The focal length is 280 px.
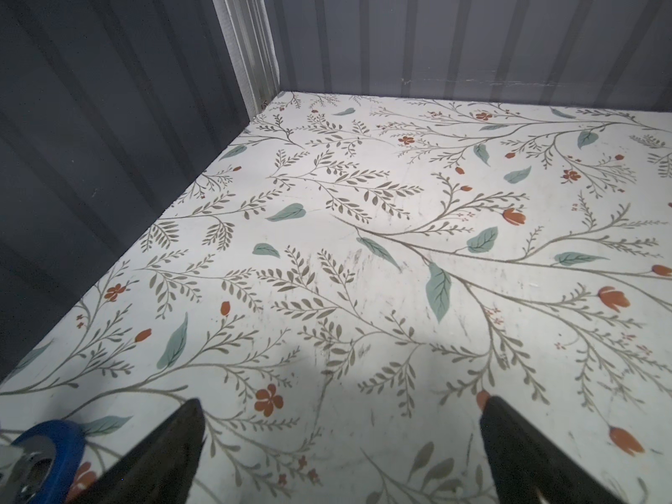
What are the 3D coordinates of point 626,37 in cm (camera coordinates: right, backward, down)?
(29.7, -28.1, -20.5)

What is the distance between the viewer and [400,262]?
193 millimetres

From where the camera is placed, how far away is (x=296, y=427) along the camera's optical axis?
0.138m

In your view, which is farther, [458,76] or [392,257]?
[458,76]

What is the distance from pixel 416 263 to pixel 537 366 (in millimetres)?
84

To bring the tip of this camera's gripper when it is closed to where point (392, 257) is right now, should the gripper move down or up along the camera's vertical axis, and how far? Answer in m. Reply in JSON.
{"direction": "up", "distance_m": 0.048}

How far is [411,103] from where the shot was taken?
0.332m

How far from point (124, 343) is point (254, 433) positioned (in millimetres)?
102

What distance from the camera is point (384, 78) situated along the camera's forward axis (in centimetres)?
38.4

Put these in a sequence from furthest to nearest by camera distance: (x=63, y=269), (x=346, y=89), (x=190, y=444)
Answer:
(x=346, y=89), (x=63, y=269), (x=190, y=444)

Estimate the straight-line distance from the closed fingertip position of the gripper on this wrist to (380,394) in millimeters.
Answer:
56

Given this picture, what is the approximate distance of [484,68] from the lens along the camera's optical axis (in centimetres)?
33.9

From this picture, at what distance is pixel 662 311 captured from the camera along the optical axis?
6.00 inches

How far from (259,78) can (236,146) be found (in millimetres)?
166

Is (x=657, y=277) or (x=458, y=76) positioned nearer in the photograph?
(x=657, y=277)

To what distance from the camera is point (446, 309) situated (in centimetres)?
16.7

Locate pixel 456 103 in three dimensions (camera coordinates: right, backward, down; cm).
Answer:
(14.0, -32.2, -16.1)

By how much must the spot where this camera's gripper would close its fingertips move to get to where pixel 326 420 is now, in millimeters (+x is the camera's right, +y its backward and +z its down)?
(-6, -44, 26)

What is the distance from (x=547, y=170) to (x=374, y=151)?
0.150 m

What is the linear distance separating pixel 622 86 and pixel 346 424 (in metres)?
0.438

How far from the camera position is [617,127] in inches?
10.34

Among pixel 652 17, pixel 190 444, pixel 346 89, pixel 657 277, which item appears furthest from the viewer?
pixel 346 89

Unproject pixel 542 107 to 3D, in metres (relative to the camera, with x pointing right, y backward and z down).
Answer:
(0.223, -0.300, -0.146)

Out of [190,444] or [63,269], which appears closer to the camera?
[190,444]

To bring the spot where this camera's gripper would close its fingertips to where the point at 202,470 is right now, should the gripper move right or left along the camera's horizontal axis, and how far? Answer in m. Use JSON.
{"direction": "left", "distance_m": 0.063}

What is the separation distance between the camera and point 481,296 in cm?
17.0

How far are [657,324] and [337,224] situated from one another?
0.642 feet
